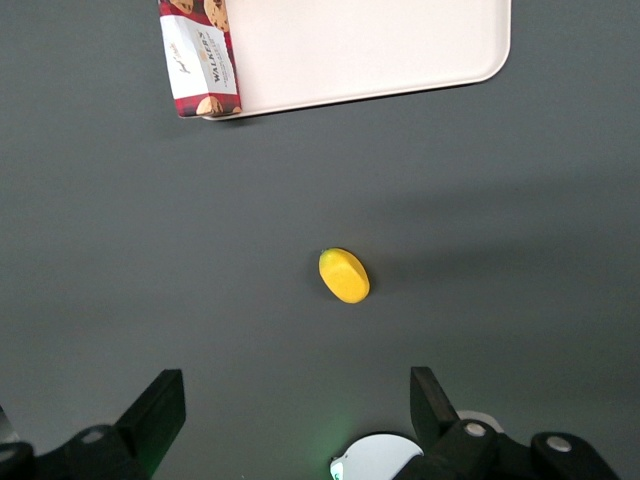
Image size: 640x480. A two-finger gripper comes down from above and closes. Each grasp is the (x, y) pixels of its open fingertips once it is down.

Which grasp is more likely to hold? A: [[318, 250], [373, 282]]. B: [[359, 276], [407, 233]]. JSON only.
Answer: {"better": "A", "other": "finger_hits_object"}

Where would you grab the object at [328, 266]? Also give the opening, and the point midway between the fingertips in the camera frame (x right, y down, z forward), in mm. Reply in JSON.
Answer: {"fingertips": [[326, 294], [366, 248]], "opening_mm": 87, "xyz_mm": [31, 36, 516]}

